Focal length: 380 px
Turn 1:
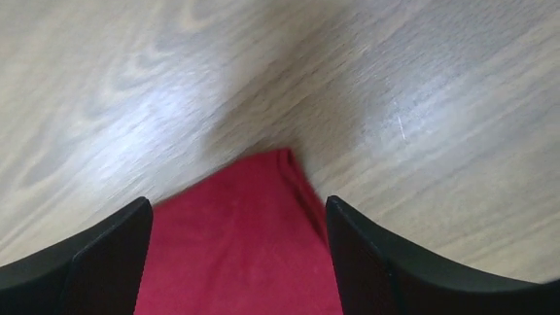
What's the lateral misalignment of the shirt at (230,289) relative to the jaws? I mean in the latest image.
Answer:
0.5 centimetres left.
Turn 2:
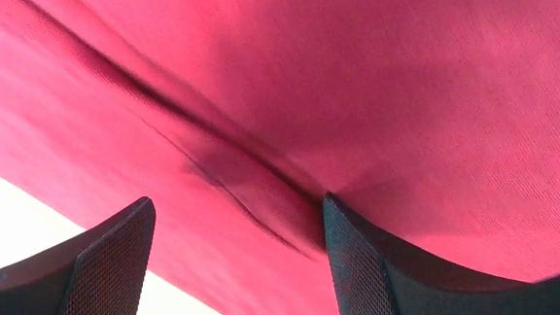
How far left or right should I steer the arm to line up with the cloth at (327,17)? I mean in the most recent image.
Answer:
2.8 centimetres right.
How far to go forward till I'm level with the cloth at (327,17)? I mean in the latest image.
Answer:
Approx. 1.8 centimetres.
